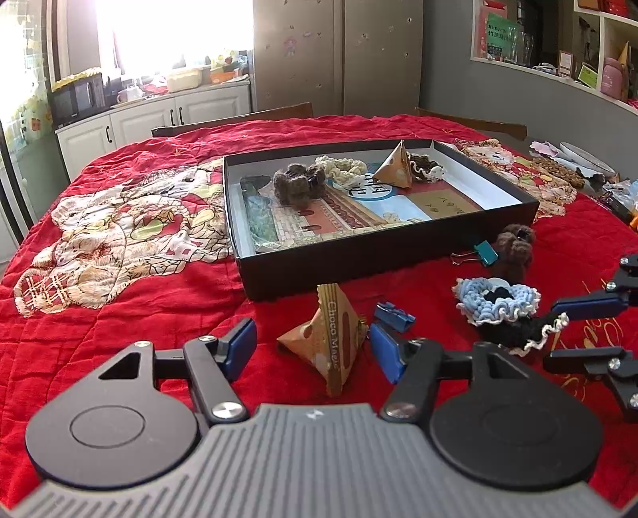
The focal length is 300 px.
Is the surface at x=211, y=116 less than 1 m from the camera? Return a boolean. false
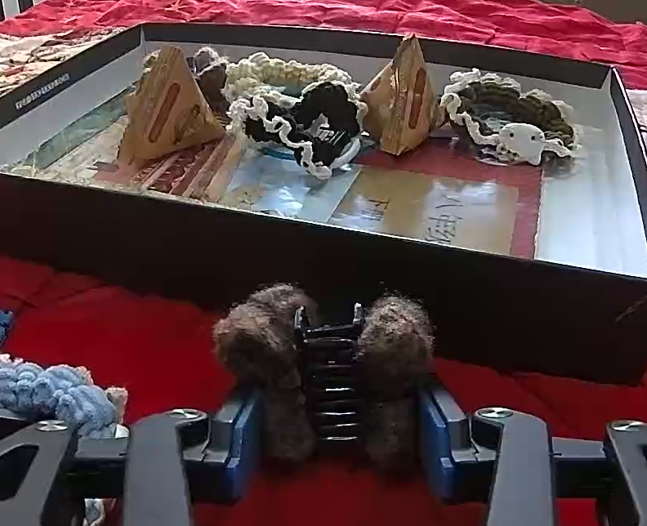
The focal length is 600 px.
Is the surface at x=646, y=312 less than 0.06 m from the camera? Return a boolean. false
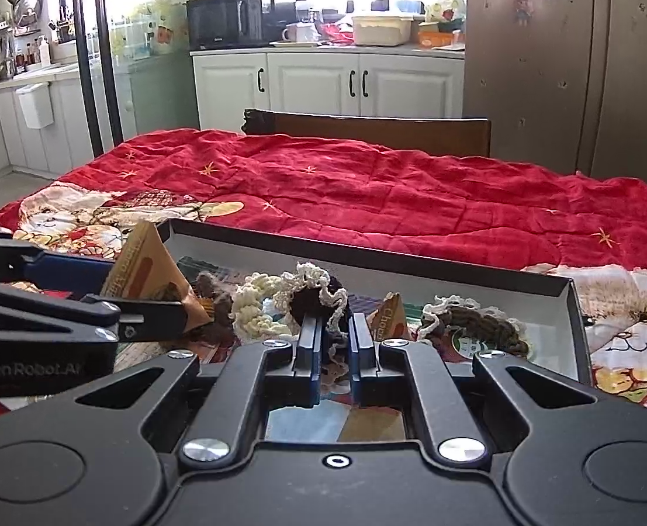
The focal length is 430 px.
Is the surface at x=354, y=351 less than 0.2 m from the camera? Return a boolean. true
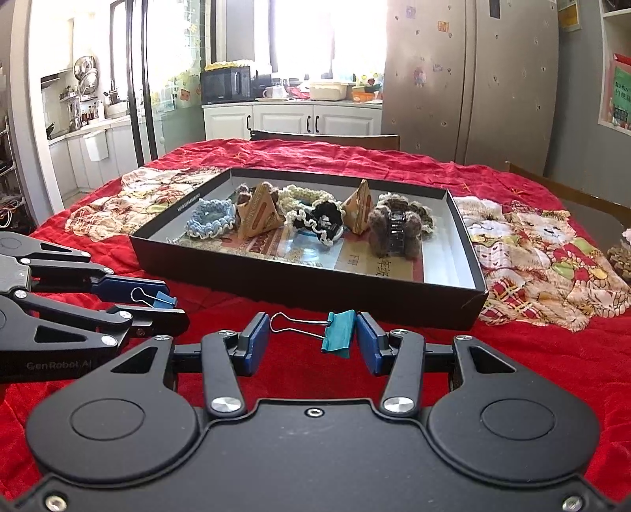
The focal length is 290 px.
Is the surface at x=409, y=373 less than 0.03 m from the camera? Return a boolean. false
